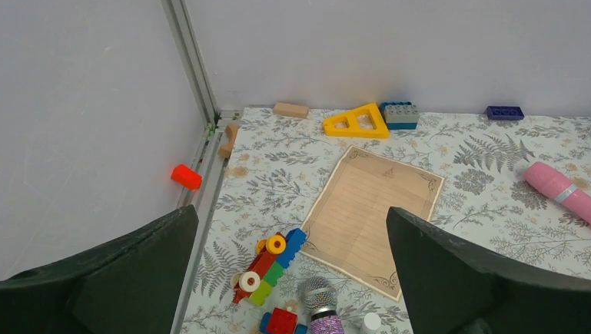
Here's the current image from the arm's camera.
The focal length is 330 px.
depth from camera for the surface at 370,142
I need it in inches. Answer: about 26.3 inches
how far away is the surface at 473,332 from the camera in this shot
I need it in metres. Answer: about 0.077 metres
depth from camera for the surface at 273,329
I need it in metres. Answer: about 0.409 metres
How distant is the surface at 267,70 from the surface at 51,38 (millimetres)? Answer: about 395 millimetres
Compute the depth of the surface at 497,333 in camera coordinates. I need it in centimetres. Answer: about 6.8 centimetres
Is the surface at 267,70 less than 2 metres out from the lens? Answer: yes
